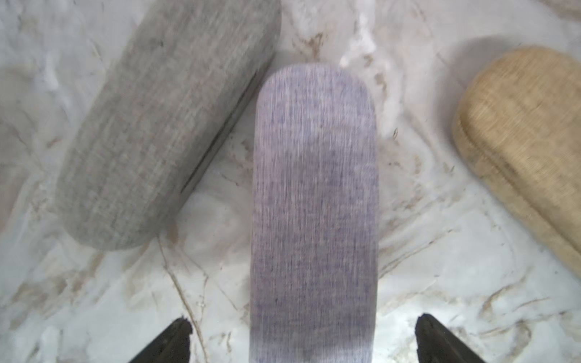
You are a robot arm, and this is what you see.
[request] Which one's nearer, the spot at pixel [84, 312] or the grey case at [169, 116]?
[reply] Closer: the grey case at [169, 116]
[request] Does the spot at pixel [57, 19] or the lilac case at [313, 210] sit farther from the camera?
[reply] The spot at pixel [57, 19] is more distant.
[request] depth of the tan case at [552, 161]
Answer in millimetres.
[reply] 101 mm.
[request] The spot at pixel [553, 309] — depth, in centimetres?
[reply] That's 12.4 cm.
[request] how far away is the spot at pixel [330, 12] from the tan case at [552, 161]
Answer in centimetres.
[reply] approx 13.5 cm
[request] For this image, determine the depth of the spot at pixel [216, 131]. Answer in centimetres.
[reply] Roughly 12.8 cm from the viewpoint.
